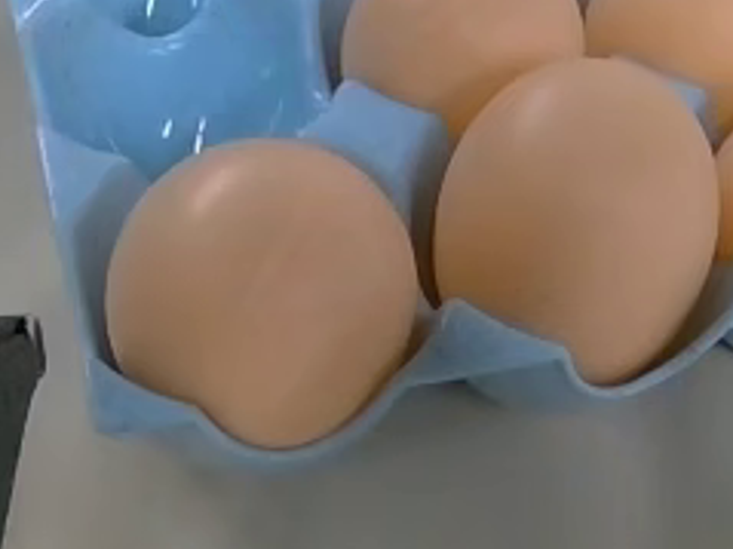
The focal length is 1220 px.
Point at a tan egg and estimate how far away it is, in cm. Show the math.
Position in the image: (265, 299)
Opposite edges: (136, 212), (400, 360)
Apparent span = sqrt((400 - 136)^2 + (360 - 212)^2) = 303 px
Physical span ≈ 3.9 cm
Distance = focal length * physical span / apparent span = 1220 * 3.9 / 303 = 15.7 cm
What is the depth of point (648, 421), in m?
0.183
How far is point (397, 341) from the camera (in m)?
0.153
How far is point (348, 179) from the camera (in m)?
0.155
